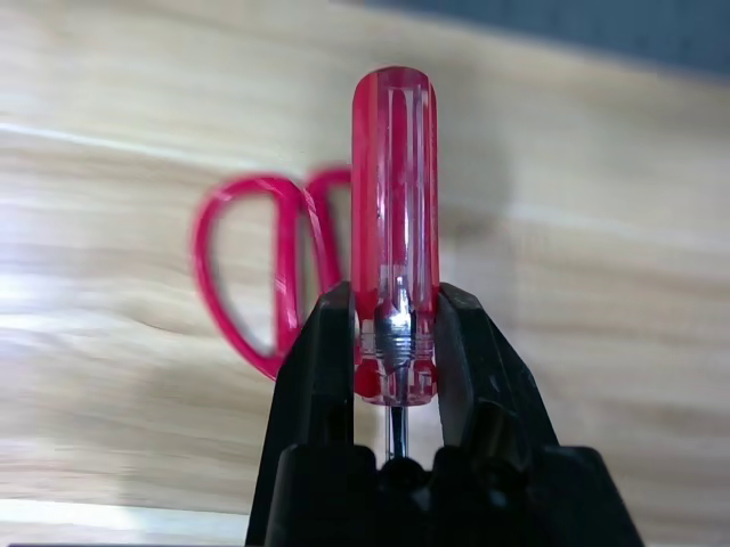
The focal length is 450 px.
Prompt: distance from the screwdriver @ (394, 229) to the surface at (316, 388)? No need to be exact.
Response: approx. 5 cm

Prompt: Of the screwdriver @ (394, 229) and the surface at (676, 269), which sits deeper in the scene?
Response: the surface at (676, 269)

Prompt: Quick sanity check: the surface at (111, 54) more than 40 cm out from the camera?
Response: no

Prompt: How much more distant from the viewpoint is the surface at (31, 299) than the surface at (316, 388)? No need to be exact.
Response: approx. 8 cm

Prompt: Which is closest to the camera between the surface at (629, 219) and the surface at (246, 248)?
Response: the surface at (246, 248)

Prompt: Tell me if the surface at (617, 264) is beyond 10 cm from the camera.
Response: yes

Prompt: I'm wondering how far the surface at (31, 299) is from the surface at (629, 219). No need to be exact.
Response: approx. 26 cm

